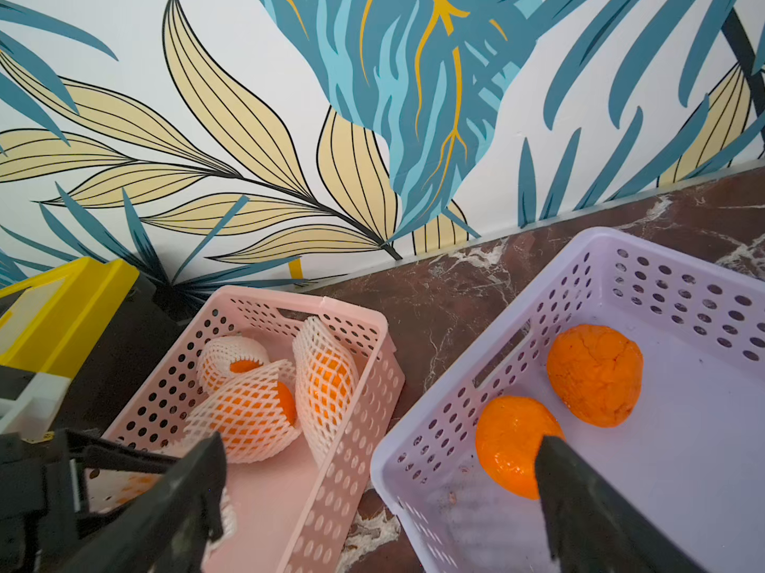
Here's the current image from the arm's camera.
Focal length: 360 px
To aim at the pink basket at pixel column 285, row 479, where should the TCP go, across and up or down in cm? 8.7 cm to the left, 23.9 cm down
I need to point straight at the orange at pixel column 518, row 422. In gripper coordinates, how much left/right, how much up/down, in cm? 10.0 cm to the right, 12.7 cm down
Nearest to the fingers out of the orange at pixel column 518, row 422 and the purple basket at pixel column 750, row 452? The orange
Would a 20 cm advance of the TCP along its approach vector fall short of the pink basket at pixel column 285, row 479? No
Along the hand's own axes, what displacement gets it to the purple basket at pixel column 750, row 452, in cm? 24.3 cm to the right, 12.5 cm down, 9.2 cm forward
